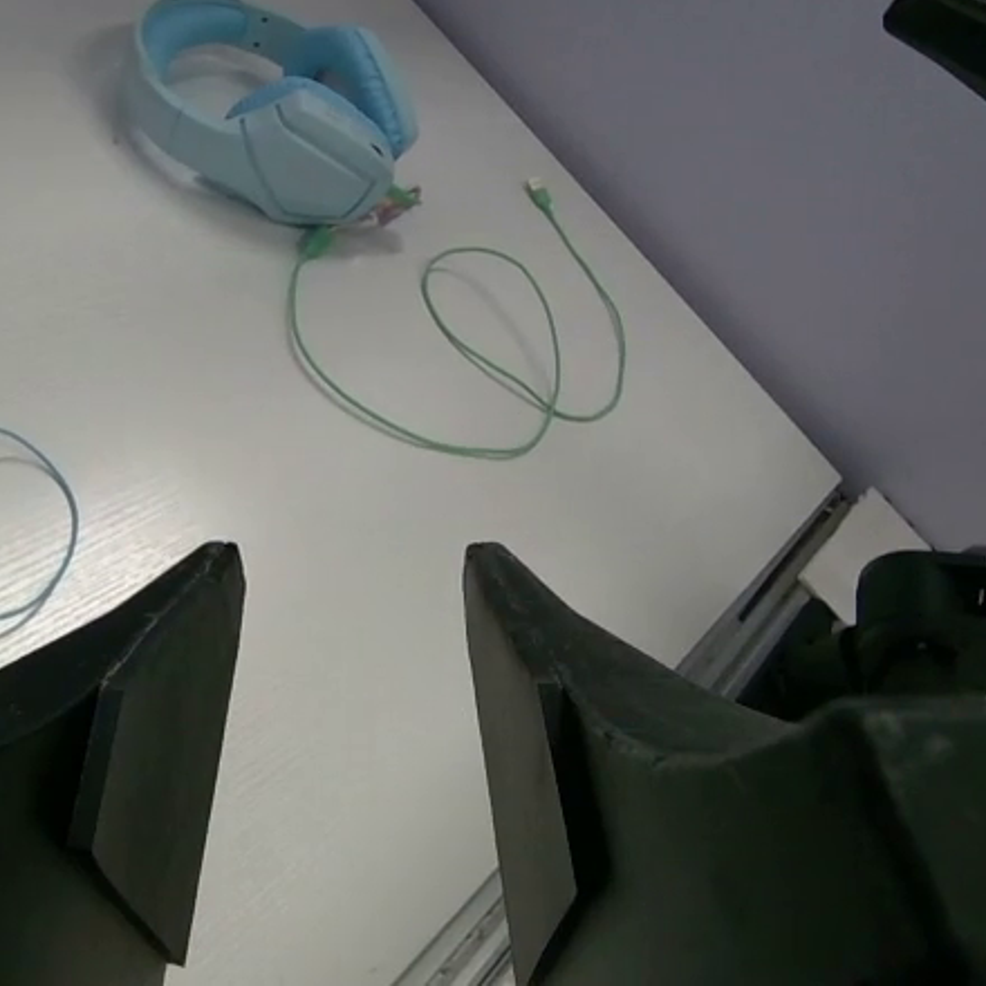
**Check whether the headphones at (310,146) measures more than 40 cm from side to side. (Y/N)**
N

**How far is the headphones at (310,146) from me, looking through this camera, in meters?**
The headphones at (310,146) sits about 0.563 m away.

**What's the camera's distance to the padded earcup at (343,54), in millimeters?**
It's about 625 mm away.

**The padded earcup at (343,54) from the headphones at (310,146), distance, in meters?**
About 0.110 m, straight-line.

